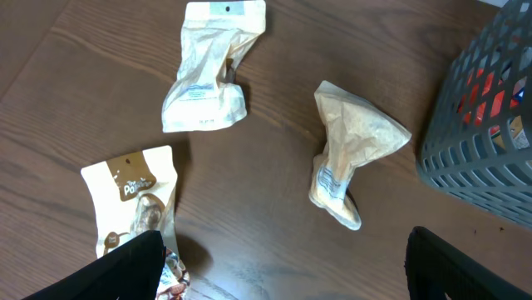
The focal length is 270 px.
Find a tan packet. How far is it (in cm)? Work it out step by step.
Location: (131, 180)
Endpoints: (98, 236), (174, 222)
Span in the image = √((174 - 98)² + (236 - 222)²) = 77 px
True span ≈ 11.2 cm
Distance = focal length × true span / span in the image = 270 × 11.2 / 77 = 39.3 cm
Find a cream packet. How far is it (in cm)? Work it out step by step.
Location: (366, 136)
Endpoints: (313, 202), (369, 103)
Span in the image = √((369 - 313)² + (202 - 103)²) = 114 px
True span ≈ 17.0 cm
Distance = focal length × true span / span in the image = 270 × 17.0 / 114 = 40.3 cm
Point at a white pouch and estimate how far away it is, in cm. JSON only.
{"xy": [224, 25], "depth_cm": 43.3}
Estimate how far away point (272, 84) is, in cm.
44.3
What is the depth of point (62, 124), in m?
0.434
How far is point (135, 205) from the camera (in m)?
0.388
